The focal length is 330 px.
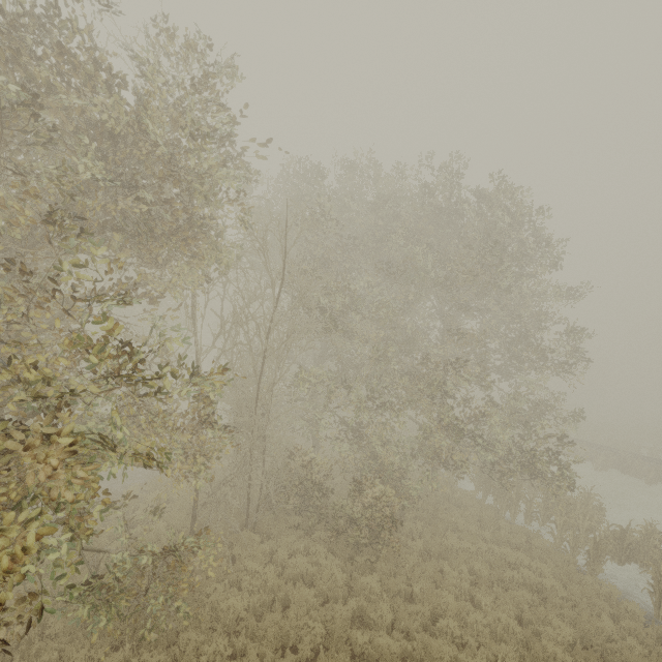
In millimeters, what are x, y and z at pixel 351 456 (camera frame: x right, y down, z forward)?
(833, 5188, 13664)

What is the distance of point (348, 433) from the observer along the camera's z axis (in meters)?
15.3

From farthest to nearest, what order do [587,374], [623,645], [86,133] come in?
[587,374] > [623,645] > [86,133]

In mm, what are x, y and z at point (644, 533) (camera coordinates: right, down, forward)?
(12937, 8334, 13641)

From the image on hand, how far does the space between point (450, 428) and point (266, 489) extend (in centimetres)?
719

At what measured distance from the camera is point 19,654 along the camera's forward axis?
20.4 feet

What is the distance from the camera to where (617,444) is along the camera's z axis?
31.4m

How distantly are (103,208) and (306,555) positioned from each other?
11303 millimetres

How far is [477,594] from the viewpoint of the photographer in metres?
9.49

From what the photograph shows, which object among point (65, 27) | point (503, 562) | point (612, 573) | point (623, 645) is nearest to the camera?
point (65, 27)

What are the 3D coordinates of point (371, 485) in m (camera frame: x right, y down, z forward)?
(1.39, 5.28, 11.30)

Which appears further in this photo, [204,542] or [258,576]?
[258,576]

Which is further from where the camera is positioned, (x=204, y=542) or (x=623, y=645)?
(x=623, y=645)

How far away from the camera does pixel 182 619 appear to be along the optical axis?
7371 mm

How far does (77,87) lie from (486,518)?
697 inches

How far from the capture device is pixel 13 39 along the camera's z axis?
487 cm

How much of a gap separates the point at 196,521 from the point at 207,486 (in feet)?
12.1

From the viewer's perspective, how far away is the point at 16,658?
637 cm

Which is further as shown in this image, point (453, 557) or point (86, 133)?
point (453, 557)

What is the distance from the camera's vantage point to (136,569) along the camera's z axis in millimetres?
6508

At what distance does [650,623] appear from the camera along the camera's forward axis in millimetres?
9656
